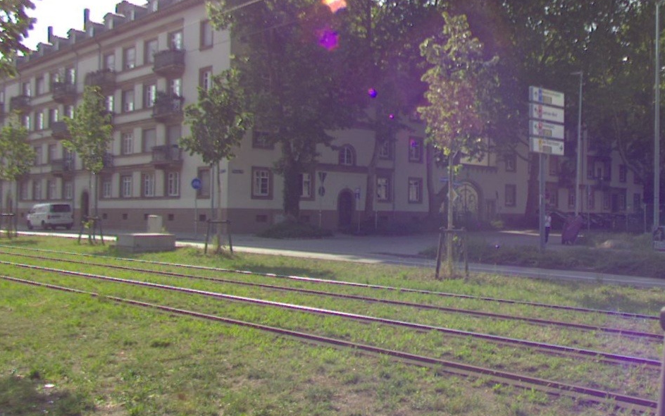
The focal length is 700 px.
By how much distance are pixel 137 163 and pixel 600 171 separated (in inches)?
1872

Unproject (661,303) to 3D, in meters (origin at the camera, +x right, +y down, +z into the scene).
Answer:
(5.66, 1.62, 11.45)

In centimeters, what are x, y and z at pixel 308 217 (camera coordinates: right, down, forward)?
(-153, 62, 4907)

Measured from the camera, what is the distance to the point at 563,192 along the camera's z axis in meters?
69.2

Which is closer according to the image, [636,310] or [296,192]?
[636,310]

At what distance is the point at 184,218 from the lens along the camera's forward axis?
49.1 metres

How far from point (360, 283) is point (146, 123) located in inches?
1638

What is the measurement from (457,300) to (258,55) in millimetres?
28956

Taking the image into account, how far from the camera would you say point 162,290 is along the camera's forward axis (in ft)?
45.6

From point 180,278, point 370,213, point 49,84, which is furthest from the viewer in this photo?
point 49,84

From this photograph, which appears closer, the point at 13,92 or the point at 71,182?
the point at 71,182

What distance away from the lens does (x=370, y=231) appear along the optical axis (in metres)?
43.3

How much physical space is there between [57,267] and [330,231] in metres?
22.2

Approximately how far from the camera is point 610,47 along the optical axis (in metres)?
47.0

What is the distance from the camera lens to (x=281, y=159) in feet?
134

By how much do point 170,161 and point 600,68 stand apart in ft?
96.5

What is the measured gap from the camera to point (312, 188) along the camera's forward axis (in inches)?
1935

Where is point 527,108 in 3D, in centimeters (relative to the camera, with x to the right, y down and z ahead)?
(680, -337, 2387)

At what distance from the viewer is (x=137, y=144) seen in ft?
180

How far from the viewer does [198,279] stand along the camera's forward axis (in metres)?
16.2

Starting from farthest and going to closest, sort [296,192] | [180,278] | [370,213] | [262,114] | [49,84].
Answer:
[49,84], [370,213], [296,192], [262,114], [180,278]

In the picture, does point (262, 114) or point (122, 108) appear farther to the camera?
point (122, 108)

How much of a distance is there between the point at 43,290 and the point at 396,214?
136 ft
